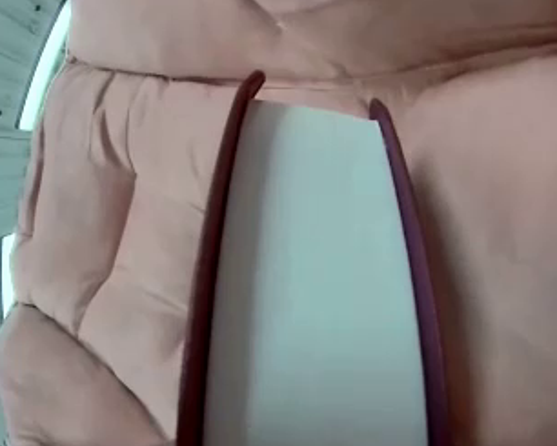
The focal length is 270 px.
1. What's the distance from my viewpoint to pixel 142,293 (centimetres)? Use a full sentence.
Looking through the camera, pixel 142,293 is about 27.2 centimeters away.
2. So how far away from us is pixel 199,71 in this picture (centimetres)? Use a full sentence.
From the lens, pixel 199,71 is about 23.7 centimeters away.
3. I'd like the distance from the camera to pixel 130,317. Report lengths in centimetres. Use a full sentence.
Looking through the camera, pixel 130,317 is about 27.3 centimeters away.
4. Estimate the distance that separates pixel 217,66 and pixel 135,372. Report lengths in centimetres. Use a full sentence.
The segment joining pixel 217,66 and pixel 135,372 has a length of 30.5 centimeters.
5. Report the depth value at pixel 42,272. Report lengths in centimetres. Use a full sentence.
Pixel 42,272 sits 31.7 centimeters from the camera.
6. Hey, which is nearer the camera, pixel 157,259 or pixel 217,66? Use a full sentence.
For pixel 157,259 versus pixel 217,66, closer to the camera is pixel 217,66.
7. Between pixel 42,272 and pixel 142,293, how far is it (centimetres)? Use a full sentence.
Measured point to point, pixel 142,293 and pixel 42,272 are 18.6 centimeters apart.
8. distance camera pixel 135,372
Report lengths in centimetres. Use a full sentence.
The camera sees pixel 135,372 at a depth of 25.4 centimeters.
